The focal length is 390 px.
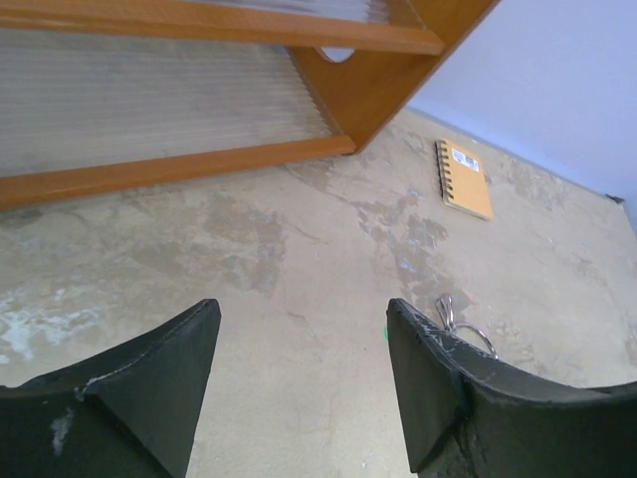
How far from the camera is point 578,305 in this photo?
1.753 feet

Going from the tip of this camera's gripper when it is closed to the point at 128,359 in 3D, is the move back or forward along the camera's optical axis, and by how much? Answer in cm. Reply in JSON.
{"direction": "back", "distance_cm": 6.2}

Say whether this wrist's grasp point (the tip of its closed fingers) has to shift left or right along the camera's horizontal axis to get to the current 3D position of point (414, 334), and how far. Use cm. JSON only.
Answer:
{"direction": "right", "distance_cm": 3.3}

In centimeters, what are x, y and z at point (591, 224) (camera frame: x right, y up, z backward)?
(46.2, 3.1, -65.9)

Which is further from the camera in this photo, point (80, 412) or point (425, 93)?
point (425, 93)

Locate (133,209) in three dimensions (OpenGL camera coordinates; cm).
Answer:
(-14.6, 2.5, -29.7)

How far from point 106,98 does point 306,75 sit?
0.218 metres

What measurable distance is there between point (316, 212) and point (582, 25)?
0.410 meters

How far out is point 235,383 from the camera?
28.0 centimetres

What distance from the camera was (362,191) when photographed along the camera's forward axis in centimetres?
42.5

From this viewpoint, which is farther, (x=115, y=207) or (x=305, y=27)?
(x=115, y=207)

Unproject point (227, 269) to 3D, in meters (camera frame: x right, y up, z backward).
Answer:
(-0.078, -0.022, -0.313)

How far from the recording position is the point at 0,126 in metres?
0.274

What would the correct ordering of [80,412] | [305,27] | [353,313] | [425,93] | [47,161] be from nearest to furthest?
[80,412]
[305,27]
[47,161]
[353,313]
[425,93]

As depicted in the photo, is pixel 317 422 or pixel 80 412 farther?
pixel 317 422

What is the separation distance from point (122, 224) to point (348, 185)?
225 mm

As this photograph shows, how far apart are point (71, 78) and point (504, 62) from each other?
1.648ft

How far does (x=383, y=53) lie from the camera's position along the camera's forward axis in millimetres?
354

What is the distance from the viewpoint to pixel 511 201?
0.564 metres

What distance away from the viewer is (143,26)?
17.7cm

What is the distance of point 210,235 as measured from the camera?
31.9cm

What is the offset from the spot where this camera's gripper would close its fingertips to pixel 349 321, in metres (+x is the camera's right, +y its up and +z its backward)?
(0.032, -0.046, -0.200)

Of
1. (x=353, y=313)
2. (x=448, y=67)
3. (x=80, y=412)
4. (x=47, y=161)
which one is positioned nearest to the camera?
(x=80, y=412)

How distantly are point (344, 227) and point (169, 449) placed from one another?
307 millimetres

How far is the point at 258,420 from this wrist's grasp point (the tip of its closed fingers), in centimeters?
16.9

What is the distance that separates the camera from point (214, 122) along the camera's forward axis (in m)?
0.367

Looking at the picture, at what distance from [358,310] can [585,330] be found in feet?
1.199
